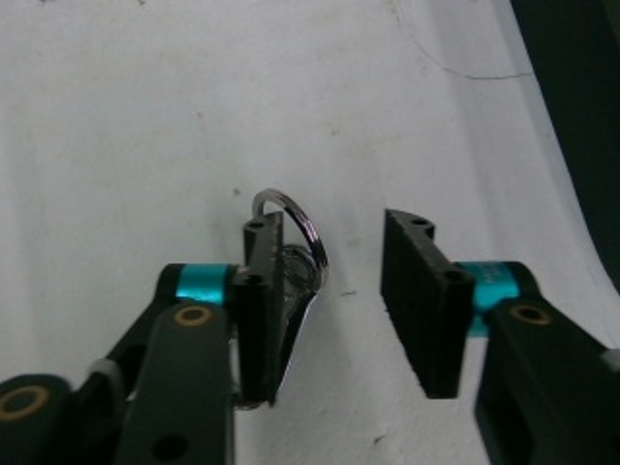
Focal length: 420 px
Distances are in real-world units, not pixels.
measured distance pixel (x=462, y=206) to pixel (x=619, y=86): 4.9 centimetres
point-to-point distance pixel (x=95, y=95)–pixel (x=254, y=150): 5.1 centimetres
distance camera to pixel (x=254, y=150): 12.8 centimetres
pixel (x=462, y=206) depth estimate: 13.3 centimetres
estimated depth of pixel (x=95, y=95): 12.5 centimetres
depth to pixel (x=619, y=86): 11.3 centimetres
